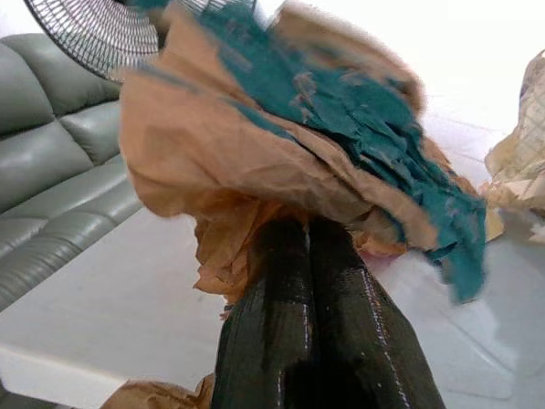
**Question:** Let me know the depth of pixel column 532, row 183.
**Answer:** about 0.254 metres

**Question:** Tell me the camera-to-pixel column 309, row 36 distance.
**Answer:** about 0.107 metres

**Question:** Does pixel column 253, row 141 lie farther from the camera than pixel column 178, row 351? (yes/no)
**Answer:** no

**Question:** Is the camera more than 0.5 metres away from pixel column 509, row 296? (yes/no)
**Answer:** no

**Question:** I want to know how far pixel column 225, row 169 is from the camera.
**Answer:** about 0.076 metres

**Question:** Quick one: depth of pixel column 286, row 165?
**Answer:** about 0.076 metres

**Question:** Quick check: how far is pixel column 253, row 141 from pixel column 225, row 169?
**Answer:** about 0.008 metres

